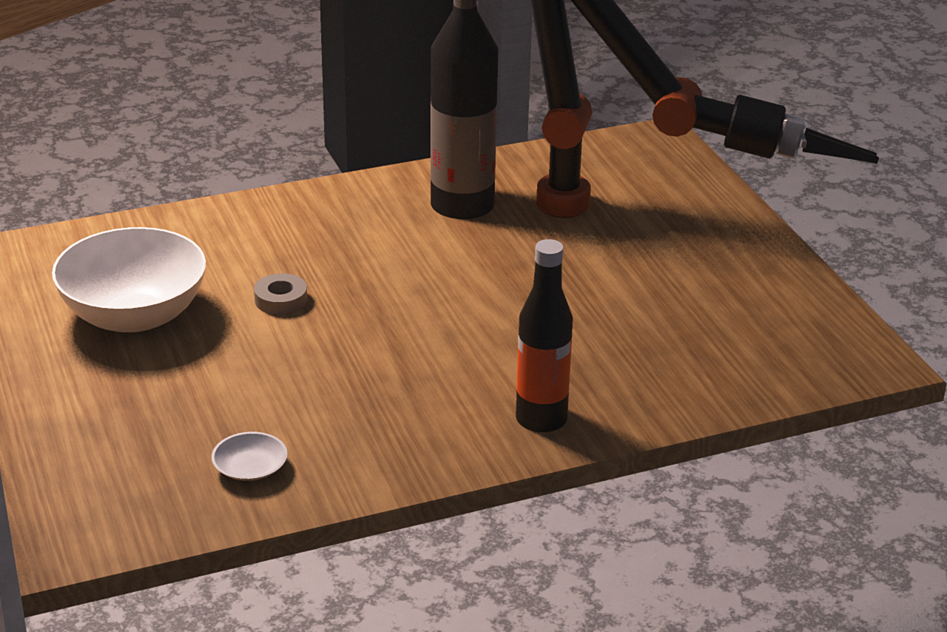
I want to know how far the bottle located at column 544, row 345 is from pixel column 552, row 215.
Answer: 0.49 metres
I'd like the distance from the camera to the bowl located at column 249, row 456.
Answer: 2.05 metres
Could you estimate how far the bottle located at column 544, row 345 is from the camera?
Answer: 2.04 metres
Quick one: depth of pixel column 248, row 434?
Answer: 2.07 metres
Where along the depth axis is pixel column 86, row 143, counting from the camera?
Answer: 4.57 metres
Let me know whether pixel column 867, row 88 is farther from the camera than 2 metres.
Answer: Yes
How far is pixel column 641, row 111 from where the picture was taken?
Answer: 4.75 metres
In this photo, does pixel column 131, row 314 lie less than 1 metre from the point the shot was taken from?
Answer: No
